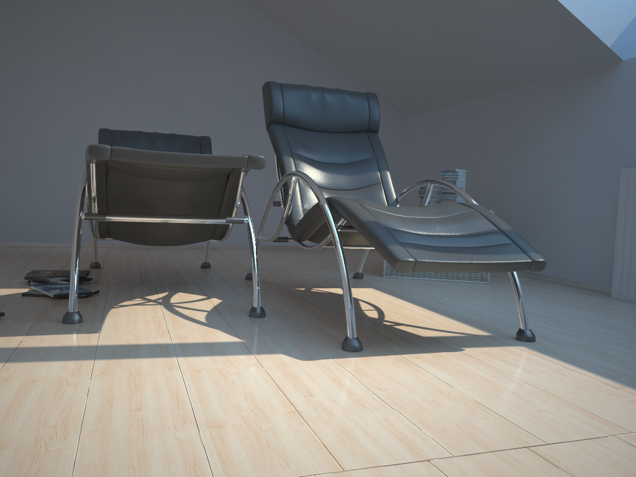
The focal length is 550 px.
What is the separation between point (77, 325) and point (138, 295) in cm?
70

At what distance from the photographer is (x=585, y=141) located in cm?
380

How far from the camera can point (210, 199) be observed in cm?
275

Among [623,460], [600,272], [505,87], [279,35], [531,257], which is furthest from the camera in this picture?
[279,35]

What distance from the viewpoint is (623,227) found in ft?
11.0

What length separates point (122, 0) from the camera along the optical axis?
518 cm

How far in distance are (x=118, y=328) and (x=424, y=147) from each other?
4370 mm

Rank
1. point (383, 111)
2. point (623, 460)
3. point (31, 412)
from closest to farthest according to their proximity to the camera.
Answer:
point (623, 460)
point (31, 412)
point (383, 111)

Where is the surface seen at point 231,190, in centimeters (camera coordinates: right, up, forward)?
(-43, 24, 273)

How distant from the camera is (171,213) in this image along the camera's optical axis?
275 centimetres

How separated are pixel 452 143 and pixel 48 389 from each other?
4.58 m

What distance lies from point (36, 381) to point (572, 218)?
3544 mm

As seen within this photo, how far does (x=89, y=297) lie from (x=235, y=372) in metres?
1.41

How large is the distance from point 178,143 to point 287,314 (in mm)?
1738

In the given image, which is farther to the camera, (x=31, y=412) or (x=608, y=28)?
(x=608, y=28)

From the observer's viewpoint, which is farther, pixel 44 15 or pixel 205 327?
pixel 44 15

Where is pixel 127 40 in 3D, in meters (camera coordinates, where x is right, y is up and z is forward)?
(-1.81, 1.88, 5.22)

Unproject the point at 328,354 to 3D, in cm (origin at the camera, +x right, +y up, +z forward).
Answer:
(4, -40, 190)

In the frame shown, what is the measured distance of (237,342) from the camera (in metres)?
2.01

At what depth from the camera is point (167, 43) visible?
5343 millimetres

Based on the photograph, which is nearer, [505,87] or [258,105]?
[505,87]

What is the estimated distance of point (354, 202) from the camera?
222 centimetres

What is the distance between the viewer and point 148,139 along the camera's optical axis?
367 centimetres
